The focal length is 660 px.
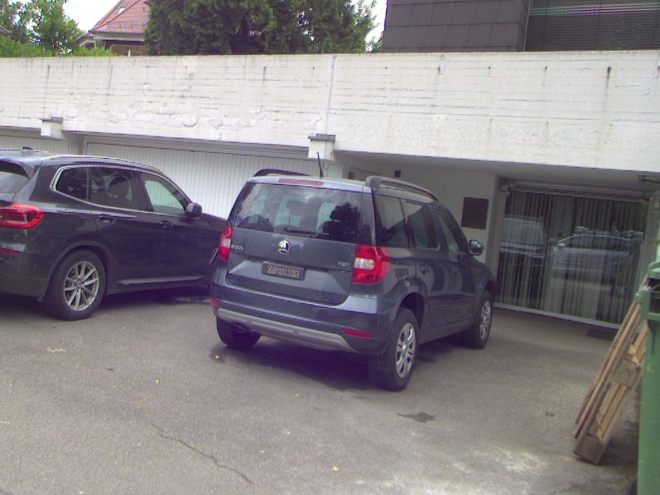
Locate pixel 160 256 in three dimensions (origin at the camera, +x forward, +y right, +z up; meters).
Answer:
(7.47, -1.98, -0.10)

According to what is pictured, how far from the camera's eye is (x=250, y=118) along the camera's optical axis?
986 centimetres

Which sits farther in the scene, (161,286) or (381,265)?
(161,286)

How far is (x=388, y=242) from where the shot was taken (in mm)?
5229

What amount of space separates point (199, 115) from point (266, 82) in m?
1.26

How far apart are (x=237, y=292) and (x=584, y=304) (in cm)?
726

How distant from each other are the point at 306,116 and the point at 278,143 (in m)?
0.56

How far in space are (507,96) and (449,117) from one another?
73 cm

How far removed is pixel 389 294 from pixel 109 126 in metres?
7.57

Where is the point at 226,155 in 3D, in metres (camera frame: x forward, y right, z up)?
(10.76, -1.72, 1.48)

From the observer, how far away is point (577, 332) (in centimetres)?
980

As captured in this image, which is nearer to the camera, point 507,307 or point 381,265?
point 381,265

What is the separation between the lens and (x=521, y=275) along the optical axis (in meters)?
11.4

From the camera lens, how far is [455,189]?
11025mm

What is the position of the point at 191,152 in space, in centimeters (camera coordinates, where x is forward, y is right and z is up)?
(1103, -238, 157)

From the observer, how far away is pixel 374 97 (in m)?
9.11

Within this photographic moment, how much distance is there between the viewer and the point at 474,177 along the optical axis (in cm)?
1092

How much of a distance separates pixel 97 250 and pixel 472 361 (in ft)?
13.3

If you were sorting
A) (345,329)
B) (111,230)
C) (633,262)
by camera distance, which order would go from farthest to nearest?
(633,262), (111,230), (345,329)

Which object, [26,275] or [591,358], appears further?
[591,358]

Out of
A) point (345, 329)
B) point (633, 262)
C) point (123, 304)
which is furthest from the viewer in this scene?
point (633, 262)

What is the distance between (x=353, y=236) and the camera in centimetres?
520

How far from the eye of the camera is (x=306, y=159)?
10.2m
